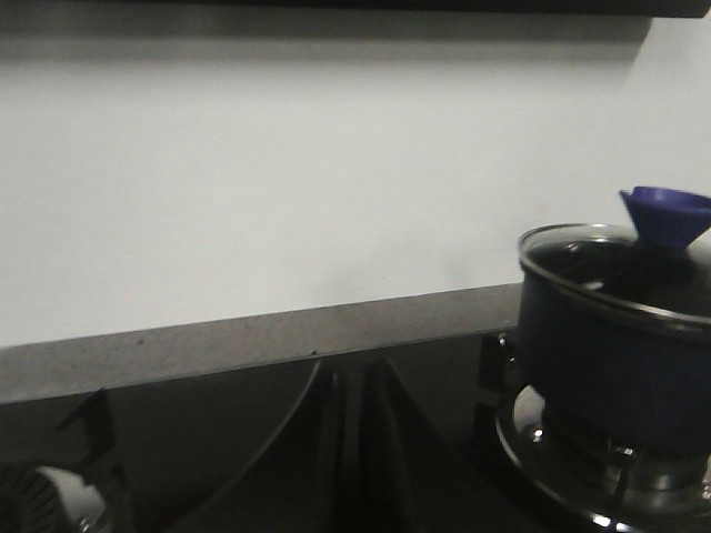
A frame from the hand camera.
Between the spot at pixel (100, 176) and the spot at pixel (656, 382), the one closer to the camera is the spot at pixel (656, 382).
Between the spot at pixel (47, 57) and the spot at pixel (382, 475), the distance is 18.6 inches.
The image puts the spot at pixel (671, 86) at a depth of 24.5 inches.
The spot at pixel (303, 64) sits 19.6 inches from the camera.
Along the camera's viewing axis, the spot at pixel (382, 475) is 2.9 inches out.
